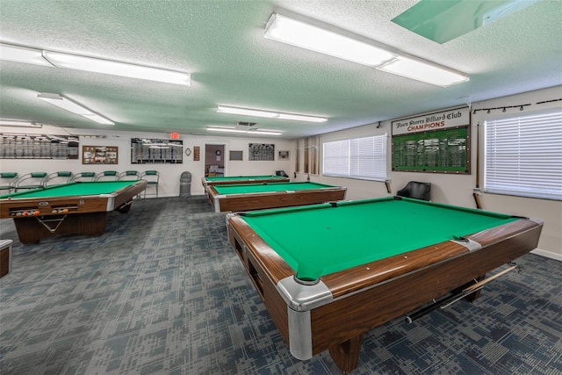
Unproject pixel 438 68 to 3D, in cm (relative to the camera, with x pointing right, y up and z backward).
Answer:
(163, 124, -223)

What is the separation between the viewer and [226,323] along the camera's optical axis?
68.1 inches

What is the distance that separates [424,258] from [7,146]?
9.89m

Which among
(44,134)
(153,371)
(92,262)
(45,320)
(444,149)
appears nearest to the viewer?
(153,371)

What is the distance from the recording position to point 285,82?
276cm

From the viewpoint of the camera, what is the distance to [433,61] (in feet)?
7.17

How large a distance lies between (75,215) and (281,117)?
159 inches

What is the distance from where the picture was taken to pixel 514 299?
2.03 meters

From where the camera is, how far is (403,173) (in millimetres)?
4750

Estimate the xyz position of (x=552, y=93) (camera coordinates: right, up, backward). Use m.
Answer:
(3.61, 1.25, -2.86)

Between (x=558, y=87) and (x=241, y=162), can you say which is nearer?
(x=558, y=87)

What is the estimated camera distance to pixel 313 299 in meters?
0.79

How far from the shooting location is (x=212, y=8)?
1459 mm

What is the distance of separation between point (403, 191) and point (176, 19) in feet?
15.1

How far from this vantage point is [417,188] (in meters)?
4.30

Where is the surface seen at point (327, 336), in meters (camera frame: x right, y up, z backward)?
(0.19, -0.59, -0.85)

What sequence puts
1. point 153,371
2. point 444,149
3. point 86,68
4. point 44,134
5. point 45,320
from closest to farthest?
point 153,371, point 45,320, point 86,68, point 444,149, point 44,134

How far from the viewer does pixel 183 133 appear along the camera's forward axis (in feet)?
24.2

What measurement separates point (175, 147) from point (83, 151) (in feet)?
8.46

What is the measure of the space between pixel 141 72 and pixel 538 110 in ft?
16.8

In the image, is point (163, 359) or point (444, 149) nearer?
point (163, 359)

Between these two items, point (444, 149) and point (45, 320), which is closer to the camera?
point (45, 320)

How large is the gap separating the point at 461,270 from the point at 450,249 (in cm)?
19
